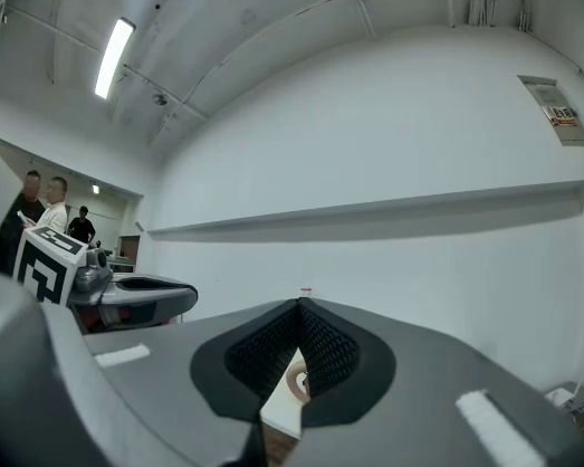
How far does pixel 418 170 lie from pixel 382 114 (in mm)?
402

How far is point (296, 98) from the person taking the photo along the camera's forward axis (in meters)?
1.108

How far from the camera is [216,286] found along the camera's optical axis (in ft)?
4.718

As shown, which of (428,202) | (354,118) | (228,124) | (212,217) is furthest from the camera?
(228,124)

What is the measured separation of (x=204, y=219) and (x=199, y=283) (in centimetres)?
67.1

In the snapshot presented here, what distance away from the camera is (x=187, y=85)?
4.729 ft

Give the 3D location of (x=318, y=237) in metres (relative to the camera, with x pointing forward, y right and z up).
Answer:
(1.001, 0.160, -0.025)

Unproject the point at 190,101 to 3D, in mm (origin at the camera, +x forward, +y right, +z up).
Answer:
(1683, -1400, 1722)

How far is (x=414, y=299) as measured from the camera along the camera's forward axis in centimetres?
67.3

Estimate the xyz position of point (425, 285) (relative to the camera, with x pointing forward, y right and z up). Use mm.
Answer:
(655, 628, -262)

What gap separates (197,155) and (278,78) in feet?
4.363

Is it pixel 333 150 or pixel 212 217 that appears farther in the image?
pixel 212 217

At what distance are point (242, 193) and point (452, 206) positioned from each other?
1299 mm

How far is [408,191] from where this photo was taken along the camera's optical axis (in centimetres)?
62.3

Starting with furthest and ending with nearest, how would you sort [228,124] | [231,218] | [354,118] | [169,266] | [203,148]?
[169,266]
[203,148]
[228,124]
[231,218]
[354,118]

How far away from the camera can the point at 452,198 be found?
57.4 cm

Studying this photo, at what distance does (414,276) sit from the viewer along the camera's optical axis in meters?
0.692

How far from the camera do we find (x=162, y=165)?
110.75 inches

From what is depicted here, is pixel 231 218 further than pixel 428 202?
Yes

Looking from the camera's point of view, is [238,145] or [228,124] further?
[228,124]

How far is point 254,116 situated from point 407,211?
1.504 metres

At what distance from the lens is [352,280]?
85.4 cm

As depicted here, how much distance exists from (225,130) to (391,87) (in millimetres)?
1653
